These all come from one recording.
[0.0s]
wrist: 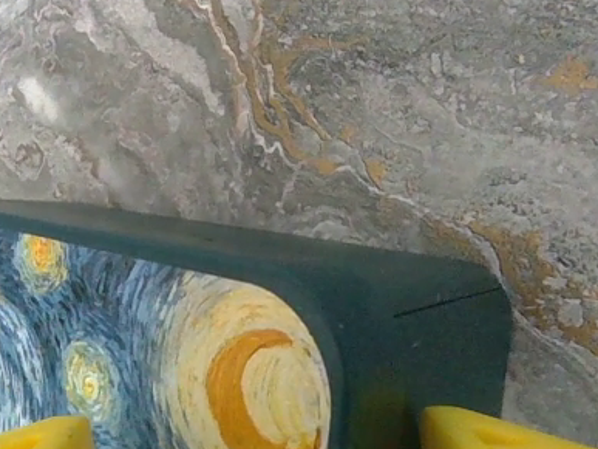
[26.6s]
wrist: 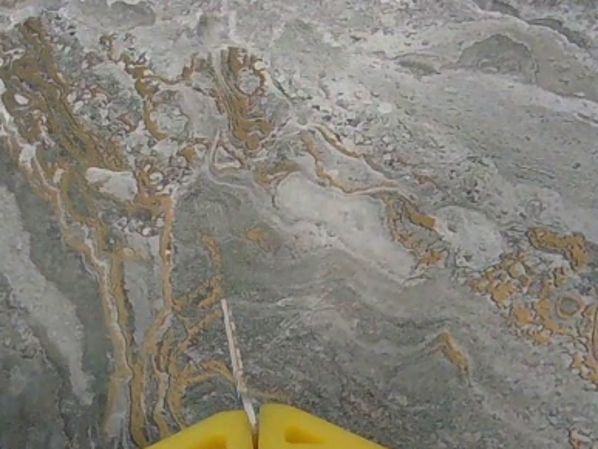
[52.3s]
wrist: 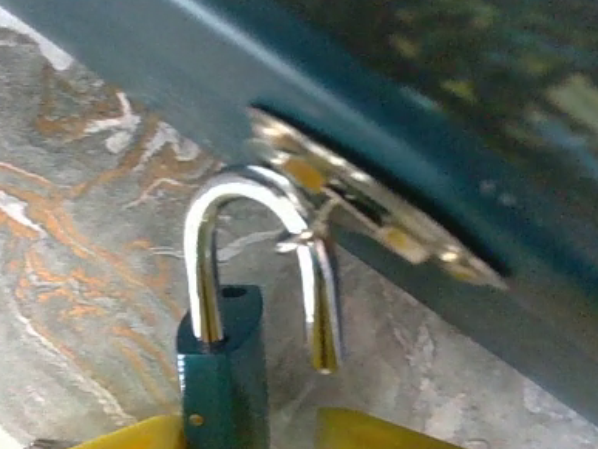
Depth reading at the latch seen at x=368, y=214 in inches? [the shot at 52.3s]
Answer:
2.4 inches
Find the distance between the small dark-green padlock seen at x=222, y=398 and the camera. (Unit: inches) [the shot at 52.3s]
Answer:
3.3 inches
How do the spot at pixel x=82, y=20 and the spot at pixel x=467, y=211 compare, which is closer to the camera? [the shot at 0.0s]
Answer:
the spot at pixel x=467, y=211
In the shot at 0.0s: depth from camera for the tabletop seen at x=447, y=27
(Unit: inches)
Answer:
5.7 inches
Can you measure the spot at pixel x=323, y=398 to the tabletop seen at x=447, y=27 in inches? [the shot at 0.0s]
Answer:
4.0 inches
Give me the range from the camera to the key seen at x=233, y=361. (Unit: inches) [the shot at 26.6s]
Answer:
5.8 inches
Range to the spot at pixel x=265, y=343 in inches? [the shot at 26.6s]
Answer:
5.8 inches
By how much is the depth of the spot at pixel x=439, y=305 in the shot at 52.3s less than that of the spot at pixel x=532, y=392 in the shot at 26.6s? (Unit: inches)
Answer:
1.5 inches
